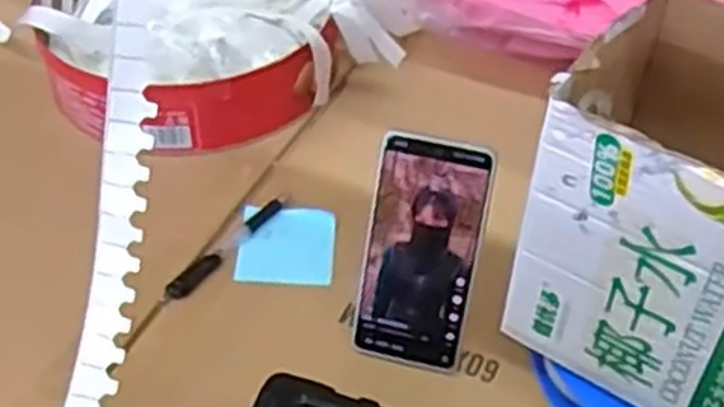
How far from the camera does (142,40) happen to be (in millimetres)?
561

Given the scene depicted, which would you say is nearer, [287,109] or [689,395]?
[689,395]

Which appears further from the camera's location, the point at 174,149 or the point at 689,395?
the point at 174,149

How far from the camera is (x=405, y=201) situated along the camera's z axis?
2.131ft

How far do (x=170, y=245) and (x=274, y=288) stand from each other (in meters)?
0.150

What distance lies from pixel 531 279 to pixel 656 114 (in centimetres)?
14.5

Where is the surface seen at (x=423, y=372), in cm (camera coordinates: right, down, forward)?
(4.4, 12.1, 67.8)

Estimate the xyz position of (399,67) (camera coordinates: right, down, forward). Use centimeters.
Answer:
(3.6, -13.0, 89.0)

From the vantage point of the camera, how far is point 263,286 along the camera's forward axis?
0.739 m

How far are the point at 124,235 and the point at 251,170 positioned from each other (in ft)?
0.889

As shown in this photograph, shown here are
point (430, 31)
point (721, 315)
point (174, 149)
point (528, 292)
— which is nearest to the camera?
point (721, 315)

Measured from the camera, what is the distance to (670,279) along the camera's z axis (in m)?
0.538

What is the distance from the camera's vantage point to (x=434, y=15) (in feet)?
3.006

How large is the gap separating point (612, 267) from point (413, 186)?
15.1 cm

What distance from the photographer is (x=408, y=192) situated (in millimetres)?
649

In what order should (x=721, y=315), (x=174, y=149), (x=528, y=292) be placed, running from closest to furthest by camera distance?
(x=721, y=315) → (x=528, y=292) → (x=174, y=149)

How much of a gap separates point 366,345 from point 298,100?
0.874ft

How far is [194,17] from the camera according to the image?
827 millimetres

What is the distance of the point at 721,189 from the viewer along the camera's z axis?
0.478m

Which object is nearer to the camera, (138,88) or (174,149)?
(138,88)

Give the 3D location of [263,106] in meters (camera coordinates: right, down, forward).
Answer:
(-0.088, -0.087, 0.837)

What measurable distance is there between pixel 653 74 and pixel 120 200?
35.8 centimetres

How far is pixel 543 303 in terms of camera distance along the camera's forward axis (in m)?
0.613
